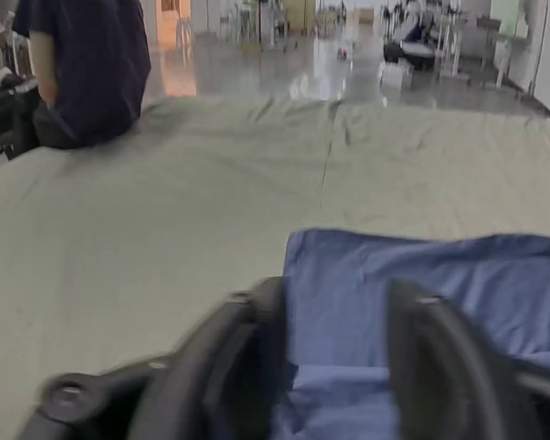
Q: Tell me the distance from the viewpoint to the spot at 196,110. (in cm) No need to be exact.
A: Depth: 86 centimetres.
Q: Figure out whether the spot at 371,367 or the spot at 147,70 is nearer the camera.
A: That would be the spot at 371,367.
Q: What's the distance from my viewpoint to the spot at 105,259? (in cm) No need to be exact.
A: 39 centimetres, roughly.
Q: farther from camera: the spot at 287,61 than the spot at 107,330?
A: Yes
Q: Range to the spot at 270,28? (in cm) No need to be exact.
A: 507 centimetres, roughly.
